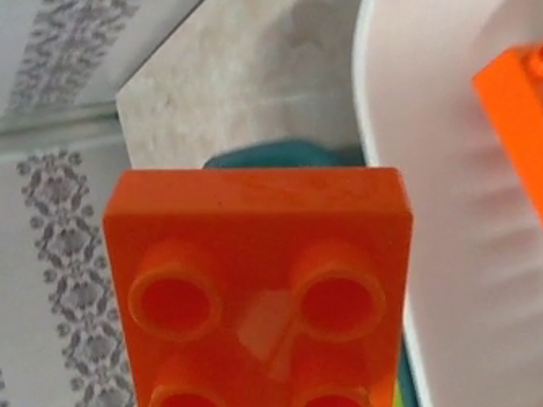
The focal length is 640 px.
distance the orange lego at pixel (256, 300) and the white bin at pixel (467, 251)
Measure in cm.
Roughly 16.1 centimeters in a straight line.
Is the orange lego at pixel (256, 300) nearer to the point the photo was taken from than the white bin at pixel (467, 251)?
yes
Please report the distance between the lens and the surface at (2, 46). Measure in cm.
Close to 45.2 centimeters.
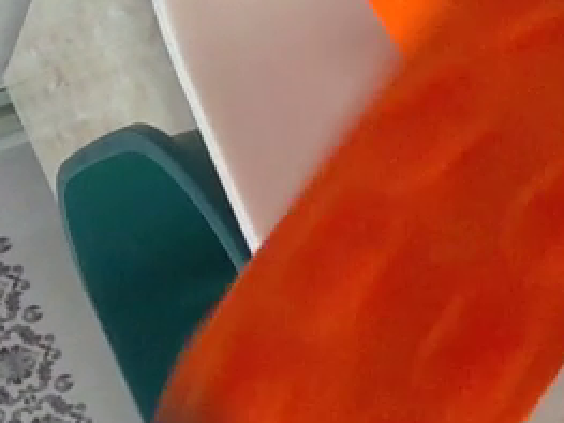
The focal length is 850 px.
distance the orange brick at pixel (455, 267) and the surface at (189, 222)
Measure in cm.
Roughly 20.4 centimeters in a straight line.
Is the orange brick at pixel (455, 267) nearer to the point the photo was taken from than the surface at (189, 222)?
yes
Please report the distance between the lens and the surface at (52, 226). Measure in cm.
Close to 68.7 centimeters.
